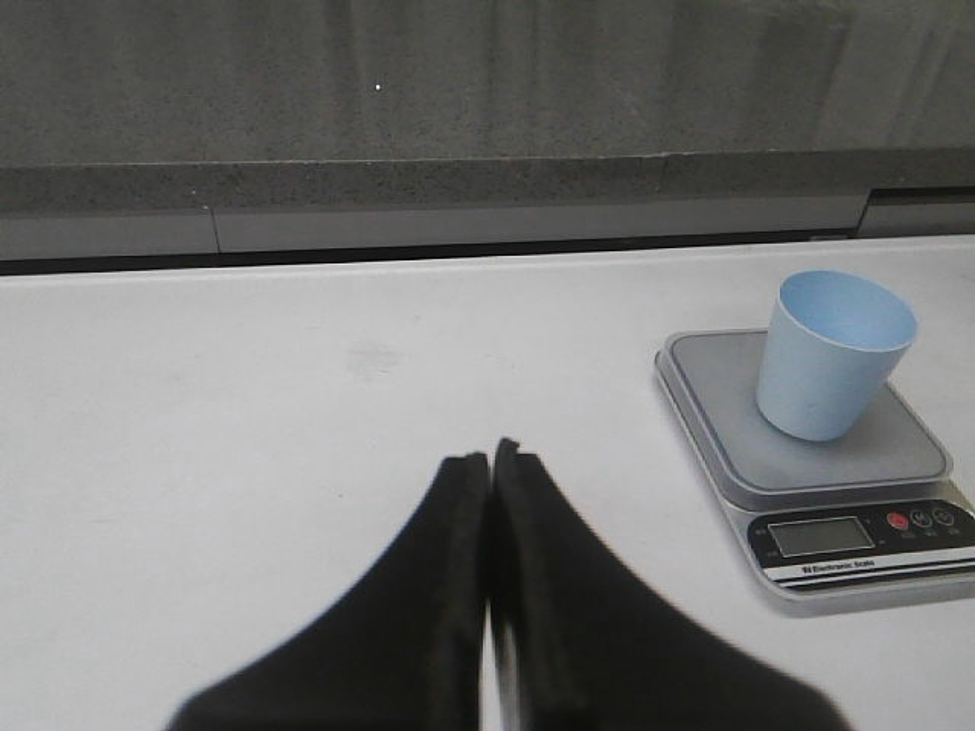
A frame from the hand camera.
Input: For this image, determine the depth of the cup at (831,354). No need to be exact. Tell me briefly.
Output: Roughly 40 centimetres.
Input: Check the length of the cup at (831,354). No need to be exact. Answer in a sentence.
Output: It's 10 centimetres long.
